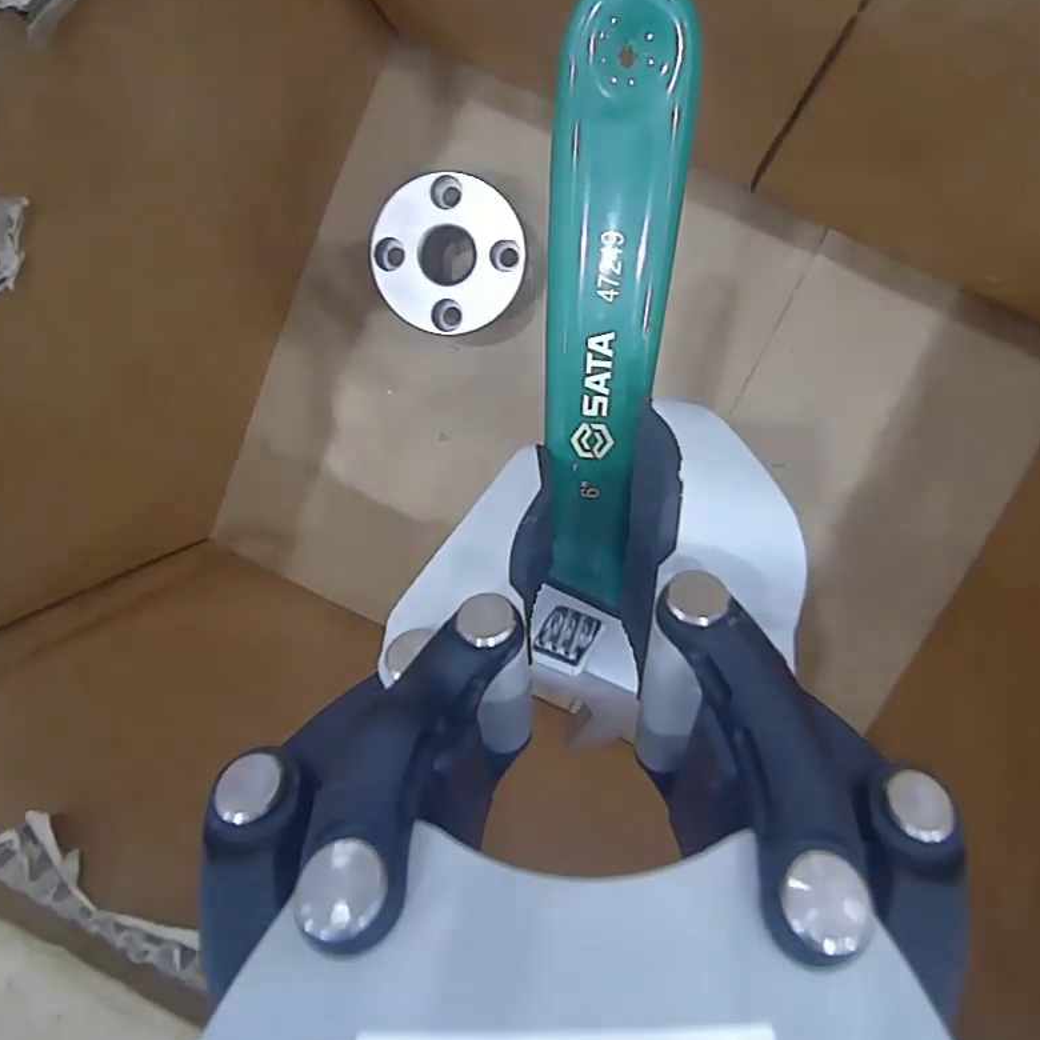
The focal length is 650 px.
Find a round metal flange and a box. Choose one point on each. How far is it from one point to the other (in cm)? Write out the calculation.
Round metal flange: pixel (447, 254), depth ≈ 23.2 cm
Box: pixel (134, 459), depth ≈ 21.6 cm
Gap in the image plane ≈ 12.8 cm
Depth gap = 23.2 - 21.6 = 1.6 cm
Distance = √(gap in the image plane² + depth gap²) = √(12.8² + 1.6²) = 12.9 cm
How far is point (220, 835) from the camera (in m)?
0.065
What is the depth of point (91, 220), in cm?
15.9
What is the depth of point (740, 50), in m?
0.137
